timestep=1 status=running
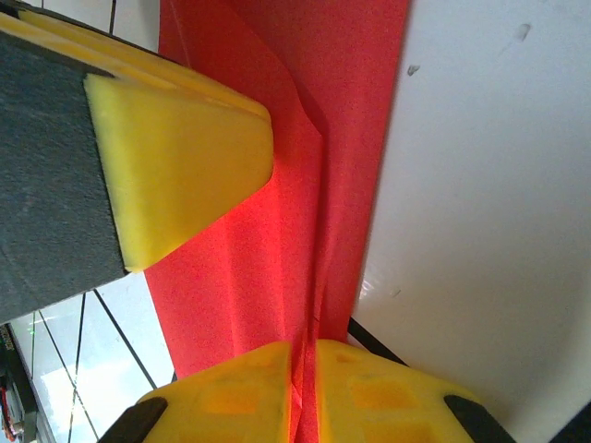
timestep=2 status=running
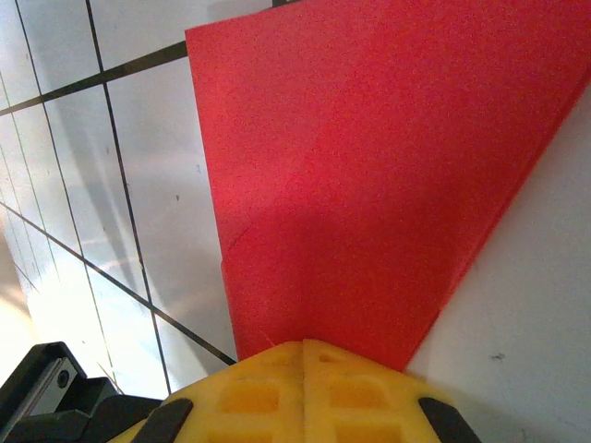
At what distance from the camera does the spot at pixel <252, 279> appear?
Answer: 10 centimetres
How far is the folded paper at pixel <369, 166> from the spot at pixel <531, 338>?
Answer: 4 centimetres
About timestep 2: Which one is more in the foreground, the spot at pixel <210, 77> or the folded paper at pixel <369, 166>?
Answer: The folded paper at pixel <369, 166>
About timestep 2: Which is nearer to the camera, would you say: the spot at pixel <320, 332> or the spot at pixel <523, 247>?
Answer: The spot at pixel <523, 247>
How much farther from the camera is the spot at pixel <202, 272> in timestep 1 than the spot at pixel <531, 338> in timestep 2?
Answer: 7 centimetres
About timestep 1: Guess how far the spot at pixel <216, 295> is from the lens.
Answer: 12 centimetres
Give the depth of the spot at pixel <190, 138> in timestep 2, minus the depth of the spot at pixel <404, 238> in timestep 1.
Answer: 3 centimetres
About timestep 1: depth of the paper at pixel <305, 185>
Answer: 9 centimetres
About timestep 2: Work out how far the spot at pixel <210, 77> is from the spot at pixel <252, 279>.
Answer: 5 centimetres
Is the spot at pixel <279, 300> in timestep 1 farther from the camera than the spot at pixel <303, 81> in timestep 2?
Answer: Yes
